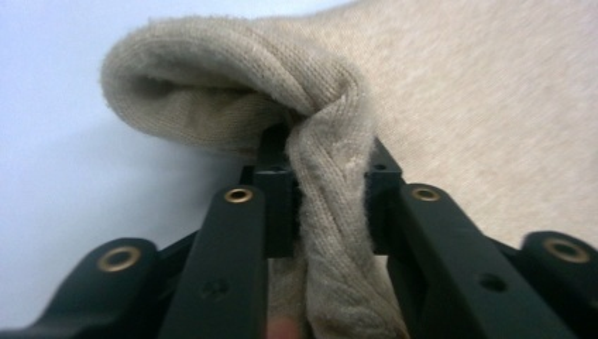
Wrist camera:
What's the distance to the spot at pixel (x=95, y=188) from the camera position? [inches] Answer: 4.1 inches
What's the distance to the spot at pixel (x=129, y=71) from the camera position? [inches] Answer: 3.5 inches
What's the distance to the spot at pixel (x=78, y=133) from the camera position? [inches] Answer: 4.4 inches
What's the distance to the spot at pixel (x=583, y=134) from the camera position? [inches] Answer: 6.0 inches
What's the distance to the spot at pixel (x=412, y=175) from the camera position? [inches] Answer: 4.9 inches
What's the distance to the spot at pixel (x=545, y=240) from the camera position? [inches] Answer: 2.6 inches
